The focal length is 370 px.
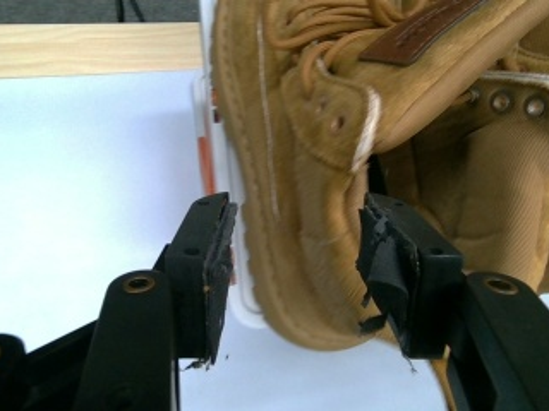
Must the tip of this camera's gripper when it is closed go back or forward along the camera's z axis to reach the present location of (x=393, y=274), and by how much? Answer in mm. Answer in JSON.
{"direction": "back", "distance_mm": 26}

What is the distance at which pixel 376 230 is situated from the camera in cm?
9.7

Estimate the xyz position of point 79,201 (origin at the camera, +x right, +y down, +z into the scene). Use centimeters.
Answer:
(-20.4, -0.4, 38.1)

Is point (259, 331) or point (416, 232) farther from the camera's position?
point (259, 331)

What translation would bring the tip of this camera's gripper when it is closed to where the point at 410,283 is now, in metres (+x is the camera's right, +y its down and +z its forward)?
(0.021, 0.010, -0.033)

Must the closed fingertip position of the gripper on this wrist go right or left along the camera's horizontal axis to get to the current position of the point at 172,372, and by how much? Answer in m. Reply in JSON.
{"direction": "left", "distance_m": 0.022}

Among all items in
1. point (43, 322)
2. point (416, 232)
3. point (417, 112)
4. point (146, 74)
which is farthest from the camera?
point (146, 74)

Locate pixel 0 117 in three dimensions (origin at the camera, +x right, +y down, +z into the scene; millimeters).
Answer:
(-282, -91, 372)

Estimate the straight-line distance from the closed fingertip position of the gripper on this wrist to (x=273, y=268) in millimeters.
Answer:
94

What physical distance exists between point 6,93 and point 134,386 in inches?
17.38

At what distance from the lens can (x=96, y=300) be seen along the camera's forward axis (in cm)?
37.6

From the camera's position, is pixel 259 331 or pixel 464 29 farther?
pixel 259 331

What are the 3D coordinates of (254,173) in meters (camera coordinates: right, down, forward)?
(-0.012, -0.018, 0.215)

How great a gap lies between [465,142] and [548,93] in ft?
0.126

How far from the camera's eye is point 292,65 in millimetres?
183

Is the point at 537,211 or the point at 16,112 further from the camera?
the point at 16,112

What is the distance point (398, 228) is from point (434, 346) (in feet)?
0.088

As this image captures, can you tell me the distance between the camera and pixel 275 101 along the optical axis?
0.627ft

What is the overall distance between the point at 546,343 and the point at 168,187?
384mm

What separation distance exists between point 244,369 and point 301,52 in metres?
0.342

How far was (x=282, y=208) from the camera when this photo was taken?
188 mm

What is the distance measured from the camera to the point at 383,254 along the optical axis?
0.303 ft

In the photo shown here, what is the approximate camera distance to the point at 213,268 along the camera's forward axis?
0.258 feet

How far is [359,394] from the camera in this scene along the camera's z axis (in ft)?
1.427

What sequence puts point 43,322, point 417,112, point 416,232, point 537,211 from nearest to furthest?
point 416,232 < point 417,112 < point 537,211 < point 43,322

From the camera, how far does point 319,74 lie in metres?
0.147

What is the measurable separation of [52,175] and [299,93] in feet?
1.077
